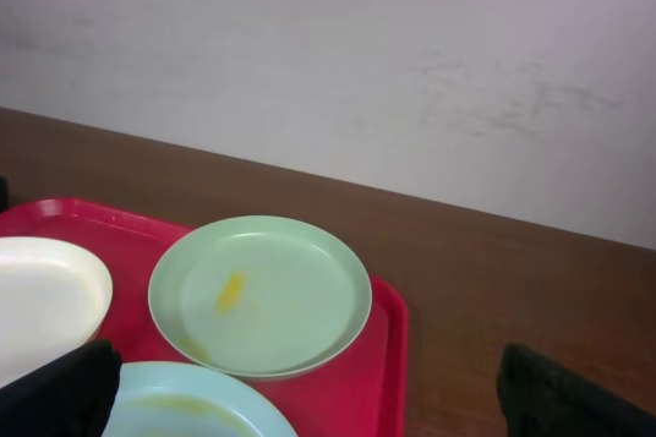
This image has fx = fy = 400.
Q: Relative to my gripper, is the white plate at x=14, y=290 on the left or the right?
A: Left.
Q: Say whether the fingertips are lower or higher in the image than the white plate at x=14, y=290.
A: Lower.
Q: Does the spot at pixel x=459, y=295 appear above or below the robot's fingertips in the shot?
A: Above.
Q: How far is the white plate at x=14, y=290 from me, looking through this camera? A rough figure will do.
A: Roughly 33 centimetres.
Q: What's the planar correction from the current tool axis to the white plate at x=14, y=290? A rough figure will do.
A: Left 25 centimetres, then down 12 centimetres.
